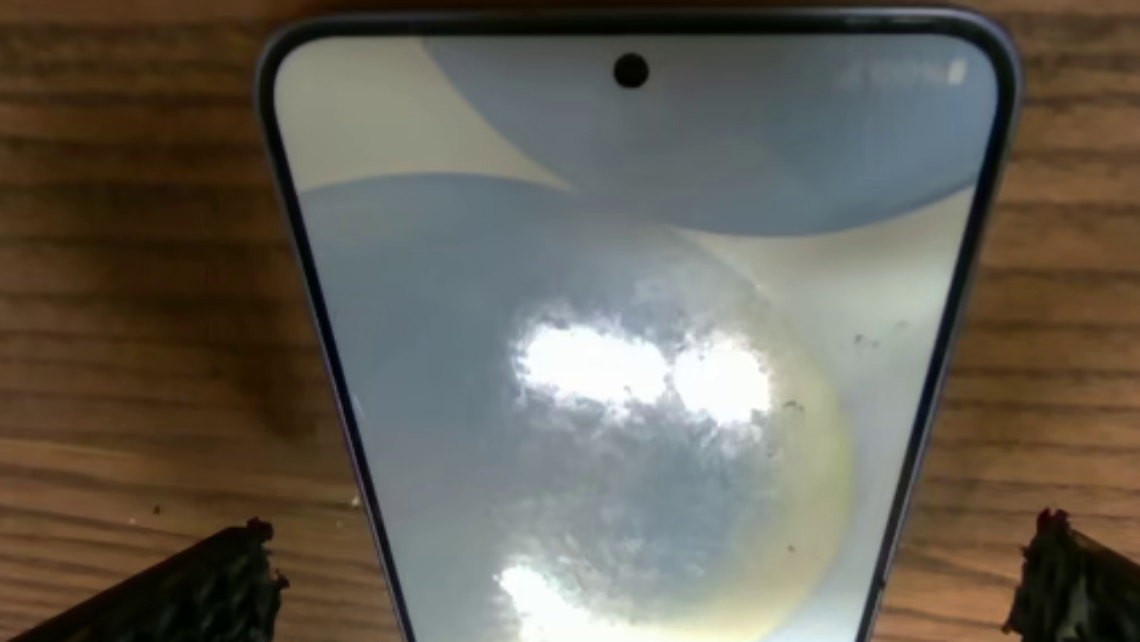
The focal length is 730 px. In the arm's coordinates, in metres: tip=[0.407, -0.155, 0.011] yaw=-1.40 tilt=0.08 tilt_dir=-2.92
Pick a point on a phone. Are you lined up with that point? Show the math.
Phone: at (636, 209)
Going straight down, the gripper lands at: (618, 521)
Offset right in the picture ≈ 0.001 m
Offset up in the picture ≈ 0.048 m
Picture right, in the arm's axes = (cos(yaw), sin(yaw)) = (cos(-1.40), sin(-1.40)) = (0.170, -0.985)
Picture up, in the arm's axes = (-sin(yaw), cos(yaw)) = (0.985, 0.170)
Move = offset right × picture right + offset up × picture up = 0.001 × (0.170, -0.985) + 0.048 × (0.985, 0.170) = (0.047, 0.007) m
Target = tip + move = (0.407, -0.155) + (0.047, 0.007) = (0.454, -0.148) m
Length of the move = √(0.047² + 0.007²) = 0.048 m
Lined up (within 0.02 m)? 0.048 ≥ 0.02, so no
